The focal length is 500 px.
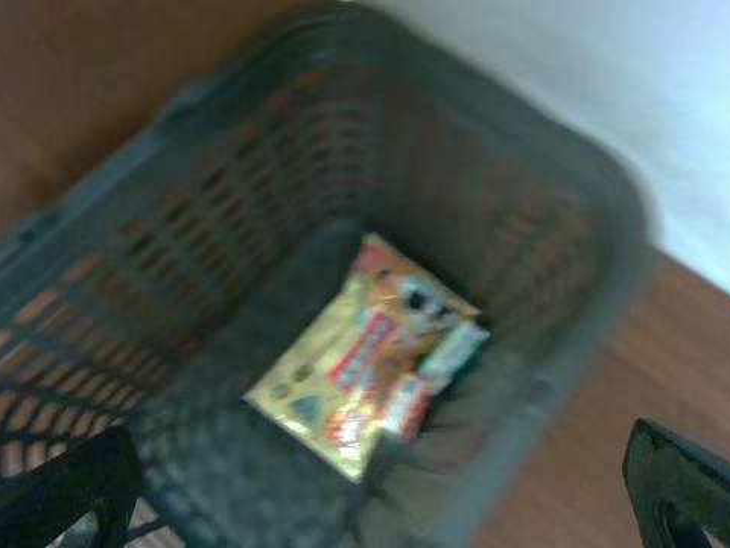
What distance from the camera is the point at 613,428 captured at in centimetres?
51.9

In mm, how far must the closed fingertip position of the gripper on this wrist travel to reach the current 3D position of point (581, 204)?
270

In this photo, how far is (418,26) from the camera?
0.605 metres

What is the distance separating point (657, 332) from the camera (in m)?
0.559

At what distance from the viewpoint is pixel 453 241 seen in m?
0.485

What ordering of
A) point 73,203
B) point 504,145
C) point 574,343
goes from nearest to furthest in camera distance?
point 574,343
point 73,203
point 504,145

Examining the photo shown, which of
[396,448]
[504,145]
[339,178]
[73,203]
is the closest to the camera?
[73,203]

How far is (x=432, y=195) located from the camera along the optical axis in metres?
0.452

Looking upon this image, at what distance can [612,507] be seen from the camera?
1.604 feet

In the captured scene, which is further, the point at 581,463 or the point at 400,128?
the point at 581,463

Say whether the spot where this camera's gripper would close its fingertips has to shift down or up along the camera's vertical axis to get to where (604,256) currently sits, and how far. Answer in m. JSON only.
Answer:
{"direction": "up", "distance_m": 0.044}

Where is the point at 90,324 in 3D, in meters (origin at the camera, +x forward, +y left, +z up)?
(0.362, 0.197, -0.037)

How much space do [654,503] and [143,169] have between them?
32.0 centimetres

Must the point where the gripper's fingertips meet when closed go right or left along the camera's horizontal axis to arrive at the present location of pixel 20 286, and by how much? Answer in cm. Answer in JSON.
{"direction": "left", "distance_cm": 20.6}

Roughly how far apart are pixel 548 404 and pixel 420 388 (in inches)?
8.18

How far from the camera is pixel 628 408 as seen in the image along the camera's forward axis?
20.74 inches

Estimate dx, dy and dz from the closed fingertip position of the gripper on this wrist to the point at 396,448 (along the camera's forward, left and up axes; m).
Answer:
(0.367, -0.026, -0.130)

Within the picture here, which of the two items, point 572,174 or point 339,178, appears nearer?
point 572,174

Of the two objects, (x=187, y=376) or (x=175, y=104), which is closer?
(x=175, y=104)

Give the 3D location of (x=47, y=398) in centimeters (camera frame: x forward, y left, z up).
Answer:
(37.0, 23.2, -9.1)

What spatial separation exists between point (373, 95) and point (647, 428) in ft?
1.098

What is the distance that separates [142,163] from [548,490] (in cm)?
47.4

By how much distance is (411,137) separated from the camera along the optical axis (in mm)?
402

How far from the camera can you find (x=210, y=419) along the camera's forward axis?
49.5 cm

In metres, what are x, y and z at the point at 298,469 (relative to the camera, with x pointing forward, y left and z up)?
(0.477, 0.063, -0.188)

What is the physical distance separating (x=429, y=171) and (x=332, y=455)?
0.275 meters
